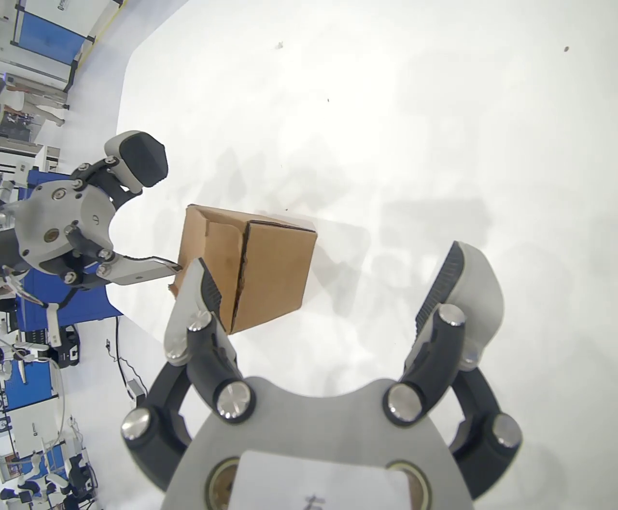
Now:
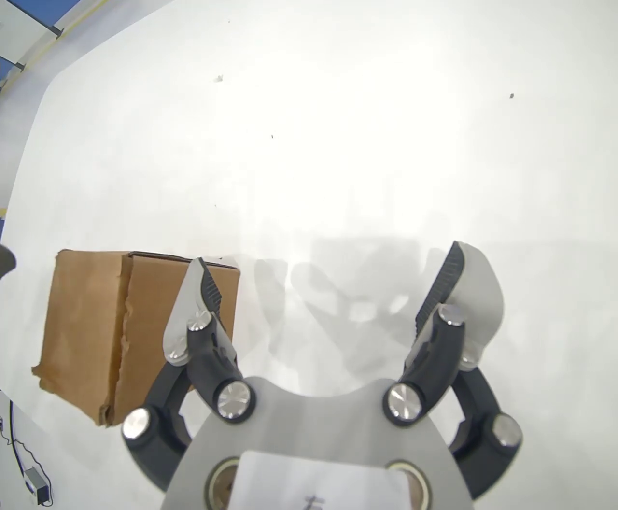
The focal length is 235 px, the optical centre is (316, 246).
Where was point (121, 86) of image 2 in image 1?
[193, 58]
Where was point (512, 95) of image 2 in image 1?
[566, 48]
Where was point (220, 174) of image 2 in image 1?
[284, 138]
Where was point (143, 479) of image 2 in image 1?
hidden
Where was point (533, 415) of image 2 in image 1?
[539, 347]
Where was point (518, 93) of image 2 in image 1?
[572, 48]
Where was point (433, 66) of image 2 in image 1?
[488, 20]
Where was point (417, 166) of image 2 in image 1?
[463, 124]
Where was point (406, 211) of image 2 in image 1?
[447, 168]
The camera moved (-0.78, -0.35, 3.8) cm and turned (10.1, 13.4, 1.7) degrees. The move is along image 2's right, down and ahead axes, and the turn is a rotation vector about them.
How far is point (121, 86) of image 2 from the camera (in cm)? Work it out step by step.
Same point in image 1: (193, 58)
Lens distortion: too large to triangulate
Depth by eye ≈ 30.1 cm
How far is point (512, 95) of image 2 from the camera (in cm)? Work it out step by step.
Same point in image 1: (566, 48)
Lens distortion: too large to triangulate
Depth by eye ≈ 13.8 cm
